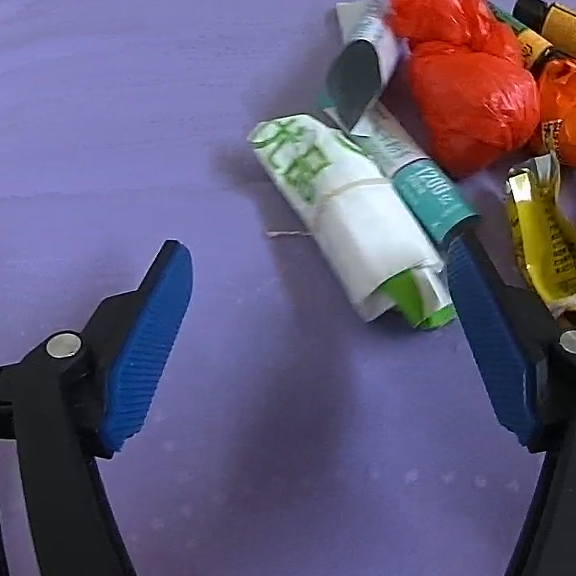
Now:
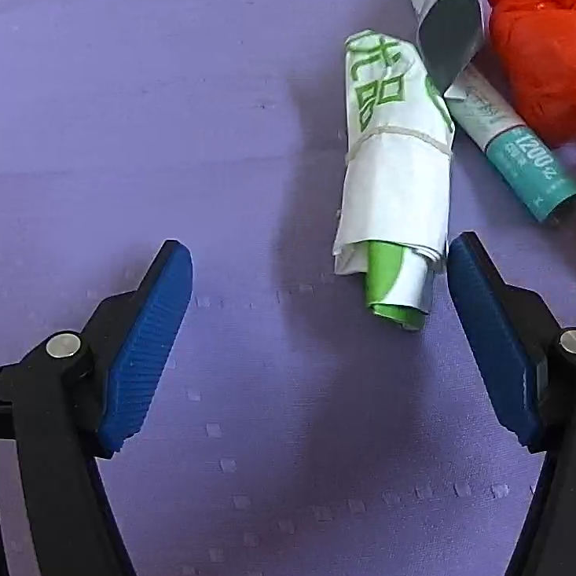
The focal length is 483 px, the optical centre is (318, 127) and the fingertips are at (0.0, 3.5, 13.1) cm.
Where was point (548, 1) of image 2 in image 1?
[459, 46]
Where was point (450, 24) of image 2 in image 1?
[354, 72]
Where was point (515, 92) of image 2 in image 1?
[428, 127]
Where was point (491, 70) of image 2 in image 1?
[403, 109]
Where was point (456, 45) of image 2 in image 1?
[360, 91]
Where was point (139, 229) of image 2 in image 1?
[117, 244]
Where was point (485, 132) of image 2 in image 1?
[390, 166]
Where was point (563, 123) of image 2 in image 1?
[470, 154]
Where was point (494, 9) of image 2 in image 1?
[412, 54]
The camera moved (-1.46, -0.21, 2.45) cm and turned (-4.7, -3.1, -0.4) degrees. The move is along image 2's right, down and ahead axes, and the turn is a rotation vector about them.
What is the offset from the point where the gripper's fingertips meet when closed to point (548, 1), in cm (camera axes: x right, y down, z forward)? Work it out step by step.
In image 1: (459, 46)
Lens distortion: too large to triangulate
Depth by eye ≈ 14.6 cm
Right of the camera ≈ 7.8 cm
Down from the camera ≈ -4.2 cm
Offset = (right, down, depth) - fingertips = (7.8, -4.2, 14.6) - (0.0, 3.5, 13.1) = (7.8, -7.7, 1.5) cm
Between the fingers? no
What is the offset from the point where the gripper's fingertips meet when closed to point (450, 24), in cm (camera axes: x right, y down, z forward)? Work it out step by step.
In image 1: (354, 72)
Lens distortion: too large to triangulate
Depth by eye ≈ 13.9 cm
Right of the camera ≈ 4.0 cm
Down from the camera ≈ -3.1 cm
Offset = (right, down, depth) - fingertips = (4.0, -3.1, 13.9) - (0.0, 3.5, 13.1) = (4.0, -6.6, 0.8) cm
Between the fingers? no
